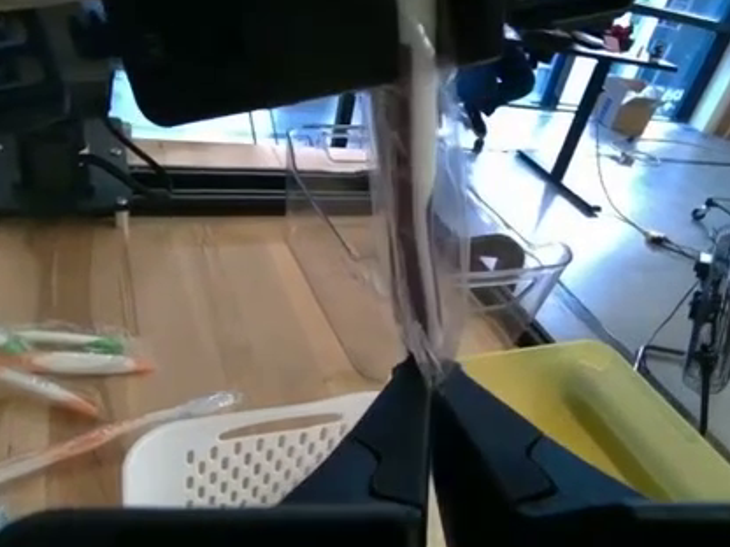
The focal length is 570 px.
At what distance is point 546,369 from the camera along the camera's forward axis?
0.41m

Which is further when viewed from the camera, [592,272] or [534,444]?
[592,272]

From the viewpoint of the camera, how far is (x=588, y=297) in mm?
2274

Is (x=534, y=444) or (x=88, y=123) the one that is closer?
(x=534, y=444)

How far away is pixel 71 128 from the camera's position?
0.50 metres

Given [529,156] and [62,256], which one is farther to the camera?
[529,156]

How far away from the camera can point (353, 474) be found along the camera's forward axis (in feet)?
0.21

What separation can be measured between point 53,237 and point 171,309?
0.446ft

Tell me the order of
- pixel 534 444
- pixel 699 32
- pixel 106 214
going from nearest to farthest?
pixel 534 444
pixel 106 214
pixel 699 32

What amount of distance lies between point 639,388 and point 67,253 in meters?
0.46

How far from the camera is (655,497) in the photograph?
0.38 meters

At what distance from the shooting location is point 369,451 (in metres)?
0.07

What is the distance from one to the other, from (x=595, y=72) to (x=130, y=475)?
3.14 meters

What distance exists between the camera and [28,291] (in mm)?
431

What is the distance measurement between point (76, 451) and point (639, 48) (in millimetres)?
3441

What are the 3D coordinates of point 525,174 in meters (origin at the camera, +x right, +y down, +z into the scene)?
(0.938, -0.576, 3.311)

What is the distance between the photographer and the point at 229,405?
37.8 cm

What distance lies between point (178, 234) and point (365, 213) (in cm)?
19.8

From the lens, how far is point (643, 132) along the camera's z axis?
14.287 ft

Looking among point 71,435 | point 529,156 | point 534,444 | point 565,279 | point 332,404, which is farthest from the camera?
point 529,156

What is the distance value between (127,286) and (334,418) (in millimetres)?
248

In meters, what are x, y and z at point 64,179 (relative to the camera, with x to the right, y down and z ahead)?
(-0.264, -0.082, 0.508)

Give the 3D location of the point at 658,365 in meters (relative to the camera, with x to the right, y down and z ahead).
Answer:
(1.037, 0.325, 1.966)
